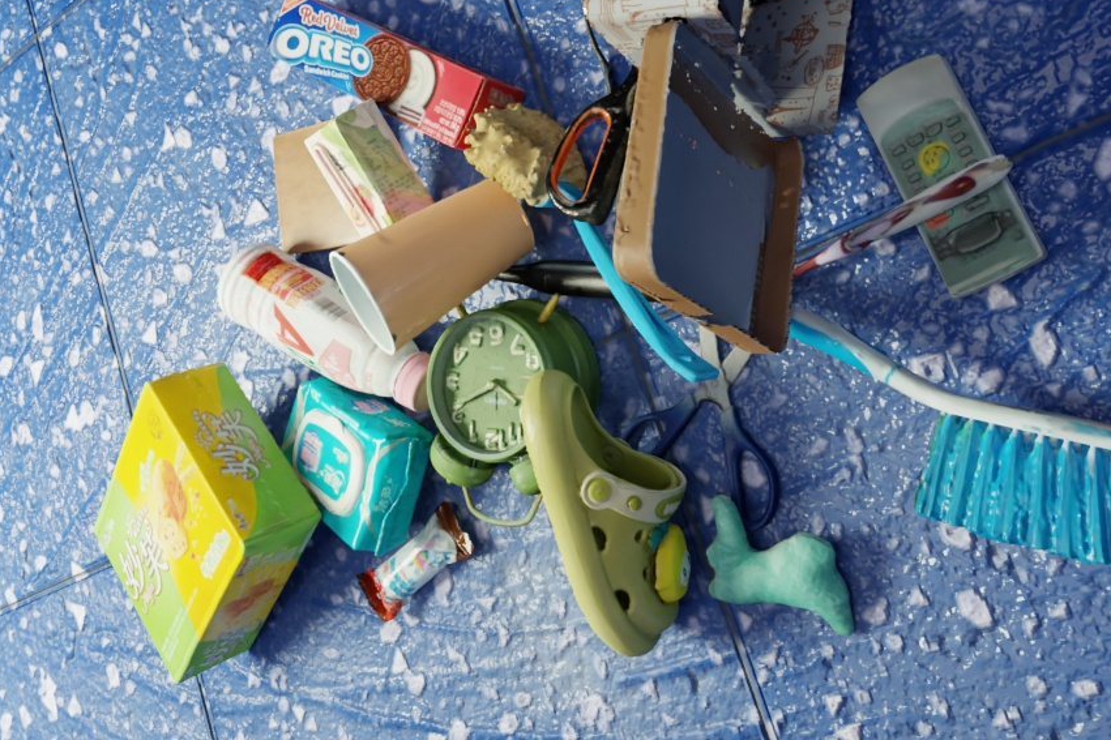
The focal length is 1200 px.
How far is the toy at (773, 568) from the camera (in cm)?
72.6
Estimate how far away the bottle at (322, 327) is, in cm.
90.3
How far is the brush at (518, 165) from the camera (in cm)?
76.0
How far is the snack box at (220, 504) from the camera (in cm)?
93.5
